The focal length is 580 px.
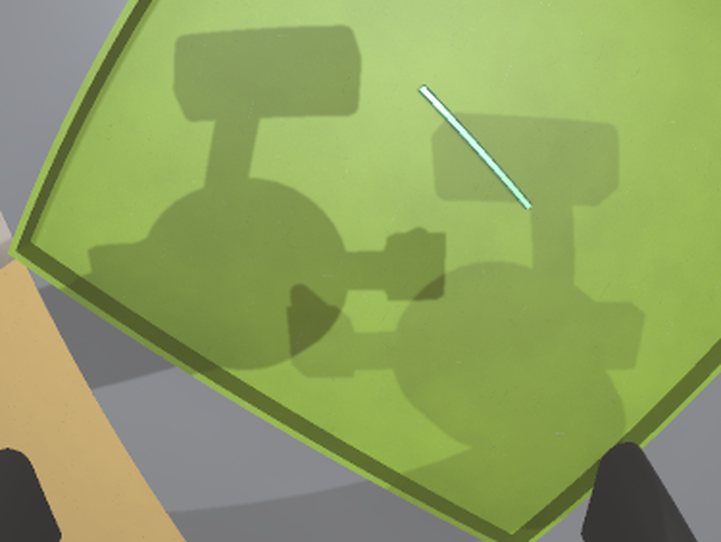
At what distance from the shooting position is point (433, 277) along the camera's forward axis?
0.231 m

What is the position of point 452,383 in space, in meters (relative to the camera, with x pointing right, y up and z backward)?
(0.041, -0.049, -0.248)

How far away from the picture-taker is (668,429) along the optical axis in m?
0.260

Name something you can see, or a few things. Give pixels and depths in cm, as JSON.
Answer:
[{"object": "tray", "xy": [385, 231], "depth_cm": 22.4}]

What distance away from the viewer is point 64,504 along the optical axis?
1.381 meters

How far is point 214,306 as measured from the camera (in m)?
0.238

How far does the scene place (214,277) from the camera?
0.764 ft

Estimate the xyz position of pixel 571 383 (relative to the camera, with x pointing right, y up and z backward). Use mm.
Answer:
(96, -50, -247)

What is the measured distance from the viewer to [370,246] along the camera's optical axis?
22.7 centimetres

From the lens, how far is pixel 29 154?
0.217 meters

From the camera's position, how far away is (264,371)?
24.8 cm
